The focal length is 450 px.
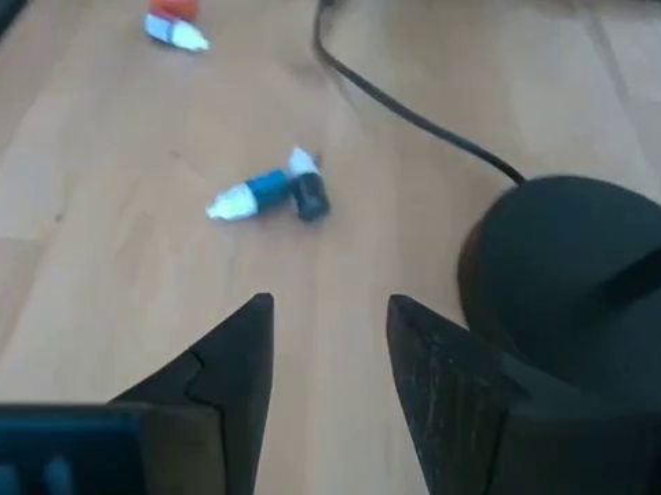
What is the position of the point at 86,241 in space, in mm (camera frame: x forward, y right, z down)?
(225, -128, -3)

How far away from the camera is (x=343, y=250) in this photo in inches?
9.91

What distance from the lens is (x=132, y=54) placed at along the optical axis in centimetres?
30.8

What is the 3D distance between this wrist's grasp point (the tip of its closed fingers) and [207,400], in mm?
54

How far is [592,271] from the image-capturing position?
24.0cm

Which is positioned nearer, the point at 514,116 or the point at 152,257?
the point at 152,257

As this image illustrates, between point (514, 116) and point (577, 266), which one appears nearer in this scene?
point (577, 266)

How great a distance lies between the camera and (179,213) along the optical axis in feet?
0.802

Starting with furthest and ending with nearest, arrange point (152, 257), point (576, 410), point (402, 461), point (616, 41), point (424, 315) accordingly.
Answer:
point (616, 41), point (152, 257), point (402, 461), point (424, 315), point (576, 410)

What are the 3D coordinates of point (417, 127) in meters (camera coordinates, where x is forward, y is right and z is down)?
(0.317, 0.060, -0.083)

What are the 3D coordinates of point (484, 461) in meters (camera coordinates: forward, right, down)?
(0.066, 0.022, 0.030)

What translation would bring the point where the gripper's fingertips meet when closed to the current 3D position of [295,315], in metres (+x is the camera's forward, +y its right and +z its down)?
(0.116, -0.019, 0.016)

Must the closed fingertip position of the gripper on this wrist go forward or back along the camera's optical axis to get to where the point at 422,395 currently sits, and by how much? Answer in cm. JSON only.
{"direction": "back", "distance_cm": 2.2}

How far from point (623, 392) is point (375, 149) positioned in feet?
0.610

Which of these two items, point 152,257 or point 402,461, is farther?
point 152,257

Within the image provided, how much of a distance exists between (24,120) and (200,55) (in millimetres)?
127

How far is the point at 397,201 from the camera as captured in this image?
10.94 inches

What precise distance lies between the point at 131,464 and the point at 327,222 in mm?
227

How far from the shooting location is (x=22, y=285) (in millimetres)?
207

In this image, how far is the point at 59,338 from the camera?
7.76 inches

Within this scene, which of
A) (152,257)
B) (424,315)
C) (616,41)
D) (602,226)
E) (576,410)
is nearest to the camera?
(576,410)

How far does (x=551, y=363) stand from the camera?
8.30 inches

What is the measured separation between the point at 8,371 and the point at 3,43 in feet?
0.793

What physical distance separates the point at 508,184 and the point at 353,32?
17.6 cm

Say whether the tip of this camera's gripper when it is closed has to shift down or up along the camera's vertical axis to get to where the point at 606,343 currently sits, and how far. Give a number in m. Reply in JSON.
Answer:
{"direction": "down", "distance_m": 0.027}

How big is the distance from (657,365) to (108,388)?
0.249 meters

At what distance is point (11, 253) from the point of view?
214 mm
